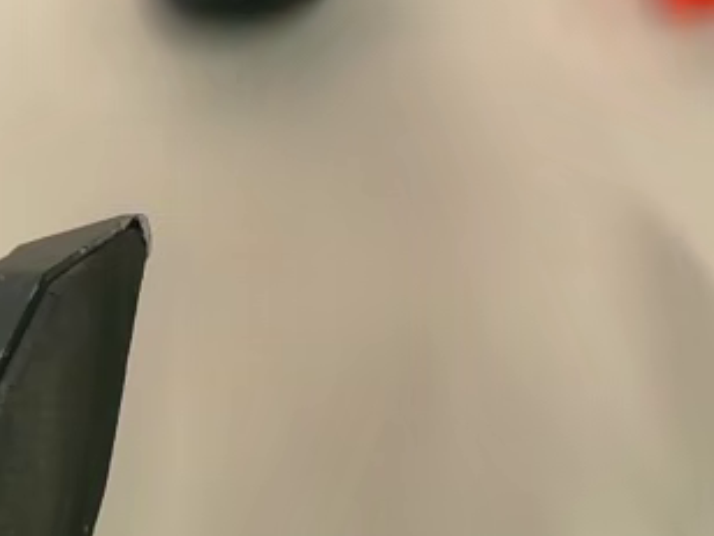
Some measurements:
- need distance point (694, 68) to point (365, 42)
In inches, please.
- Approx. 2.1 inches.
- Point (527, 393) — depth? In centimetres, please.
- Approx. 12.7 centimetres.
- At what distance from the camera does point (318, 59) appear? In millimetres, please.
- Approx. 143 millimetres.
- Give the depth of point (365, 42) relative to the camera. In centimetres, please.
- Approx. 14.4 centimetres.
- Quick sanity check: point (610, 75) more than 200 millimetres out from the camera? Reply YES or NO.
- NO.
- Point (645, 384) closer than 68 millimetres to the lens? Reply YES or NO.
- NO.
